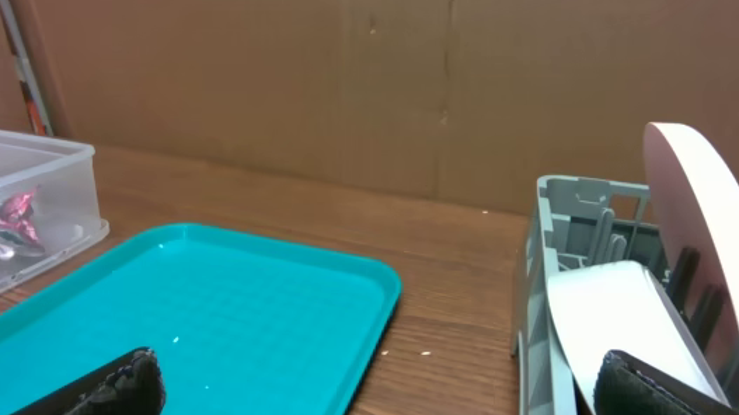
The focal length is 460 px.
> is the point at (640, 2) closer than 80 centimetres to the camera
Reply YES or NO.
YES
> What's the depth of the point at (358, 118) in this frame?
about 64.3 centimetres
> Compute the depth of the point at (104, 143) in camera coordinates.
about 85.6 centimetres
